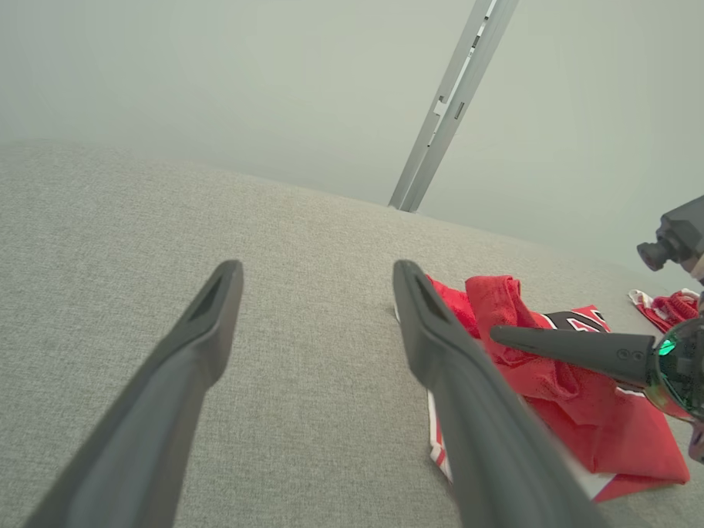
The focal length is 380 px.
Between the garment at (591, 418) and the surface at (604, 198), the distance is 867 mm.
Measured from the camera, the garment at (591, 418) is 258 mm away.
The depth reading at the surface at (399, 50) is 713 mm.
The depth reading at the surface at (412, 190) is 901 mm.
